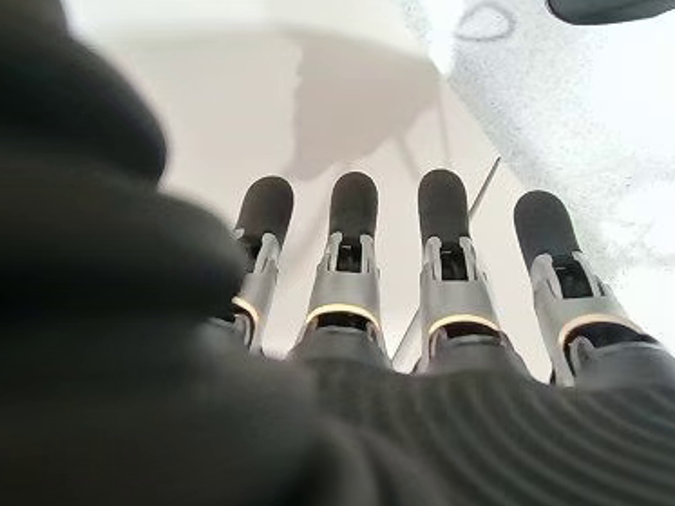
The spot at pixel (610, 268) sits 56.9 cm from the camera.
The spot at pixel (608, 226) sits 55.4 cm from the camera.
The depth of the spot at pixel (652, 228) is 54.2 cm.
